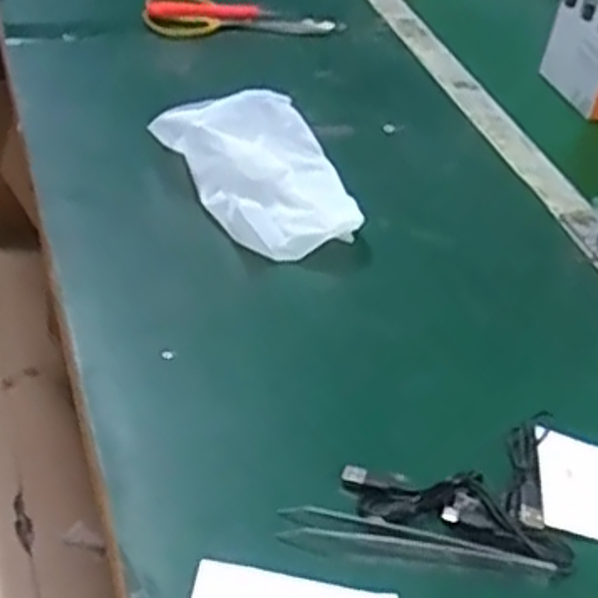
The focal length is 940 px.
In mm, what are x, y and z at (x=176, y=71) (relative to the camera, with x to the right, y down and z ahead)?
(-106, -197, 816)

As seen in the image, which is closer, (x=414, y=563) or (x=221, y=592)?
(x=414, y=563)

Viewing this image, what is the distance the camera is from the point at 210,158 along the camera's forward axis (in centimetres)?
68.6

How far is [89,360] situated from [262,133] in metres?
0.238

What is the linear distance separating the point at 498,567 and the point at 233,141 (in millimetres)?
357

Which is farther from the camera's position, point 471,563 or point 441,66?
point 441,66

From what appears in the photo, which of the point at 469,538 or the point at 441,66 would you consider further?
the point at 441,66

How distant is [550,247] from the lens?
0.721 m

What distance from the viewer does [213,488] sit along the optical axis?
0.500 metres

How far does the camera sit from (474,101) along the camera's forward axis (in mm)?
874

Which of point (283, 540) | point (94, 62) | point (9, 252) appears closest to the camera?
point (283, 540)

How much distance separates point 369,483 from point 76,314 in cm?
21.4

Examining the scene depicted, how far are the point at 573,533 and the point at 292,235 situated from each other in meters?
0.274

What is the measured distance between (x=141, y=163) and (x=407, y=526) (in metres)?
0.358

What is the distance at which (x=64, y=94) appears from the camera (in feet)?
2.535

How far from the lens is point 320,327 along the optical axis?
622 mm

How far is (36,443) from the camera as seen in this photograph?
4.646 ft

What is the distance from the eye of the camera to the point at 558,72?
36.21 inches

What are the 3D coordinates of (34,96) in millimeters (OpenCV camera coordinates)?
(-218, -166, 772)

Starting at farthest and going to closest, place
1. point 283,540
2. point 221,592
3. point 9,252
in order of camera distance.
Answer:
point 9,252 > point 221,592 > point 283,540

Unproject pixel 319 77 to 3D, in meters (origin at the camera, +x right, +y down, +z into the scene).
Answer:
(0.018, -0.202, 0.866)

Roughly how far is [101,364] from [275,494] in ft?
0.443

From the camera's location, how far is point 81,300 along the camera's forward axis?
0.592 meters
